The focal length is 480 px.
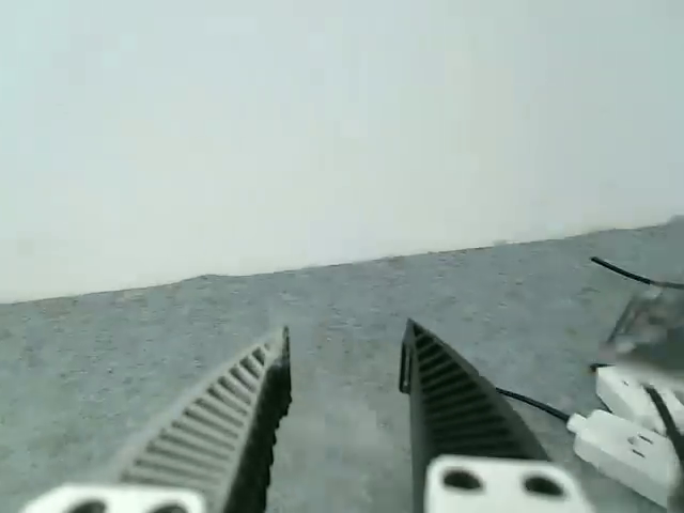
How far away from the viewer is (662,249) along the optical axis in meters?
0.476

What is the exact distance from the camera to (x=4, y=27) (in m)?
0.370

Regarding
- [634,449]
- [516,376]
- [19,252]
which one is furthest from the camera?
[19,252]

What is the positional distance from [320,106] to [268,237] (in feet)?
0.448

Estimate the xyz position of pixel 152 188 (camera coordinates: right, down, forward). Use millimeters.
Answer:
(-172, -63, 443)

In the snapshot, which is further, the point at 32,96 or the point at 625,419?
the point at 32,96

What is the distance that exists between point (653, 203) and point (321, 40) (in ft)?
1.260

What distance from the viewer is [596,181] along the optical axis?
1.610 feet

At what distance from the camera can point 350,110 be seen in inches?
16.94

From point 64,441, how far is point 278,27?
343 millimetres

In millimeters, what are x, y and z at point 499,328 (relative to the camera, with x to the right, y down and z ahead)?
(129, 57, 387)

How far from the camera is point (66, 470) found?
0.969ft

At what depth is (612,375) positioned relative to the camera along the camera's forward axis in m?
0.306

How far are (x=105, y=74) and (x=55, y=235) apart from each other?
16.1cm

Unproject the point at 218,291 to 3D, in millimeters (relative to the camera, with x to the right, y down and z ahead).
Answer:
(-116, 33, 464)

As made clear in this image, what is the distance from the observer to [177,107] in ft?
1.355

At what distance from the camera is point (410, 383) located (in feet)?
0.373

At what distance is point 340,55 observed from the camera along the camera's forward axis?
1.339ft

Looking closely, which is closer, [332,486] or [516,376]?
[332,486]

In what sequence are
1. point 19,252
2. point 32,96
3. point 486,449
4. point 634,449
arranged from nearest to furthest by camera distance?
1. point 486,449
2. point 634,449
3. point 32,96
4. point 19,252

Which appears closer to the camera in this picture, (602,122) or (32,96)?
(32,96)

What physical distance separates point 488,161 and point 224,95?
0.253 metres

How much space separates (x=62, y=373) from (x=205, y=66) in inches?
10.65
